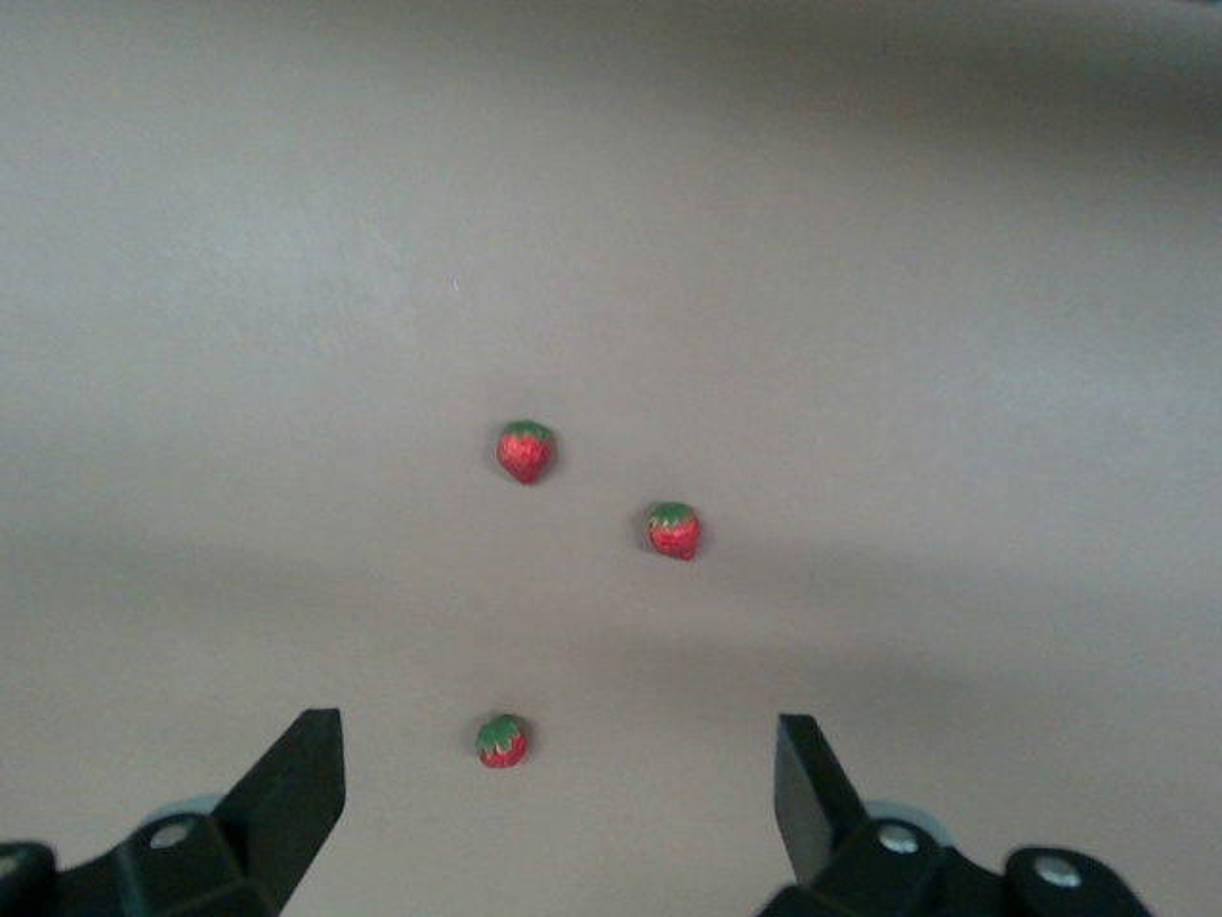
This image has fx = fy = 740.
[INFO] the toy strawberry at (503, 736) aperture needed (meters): 0.03
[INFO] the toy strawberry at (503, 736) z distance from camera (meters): 0.46
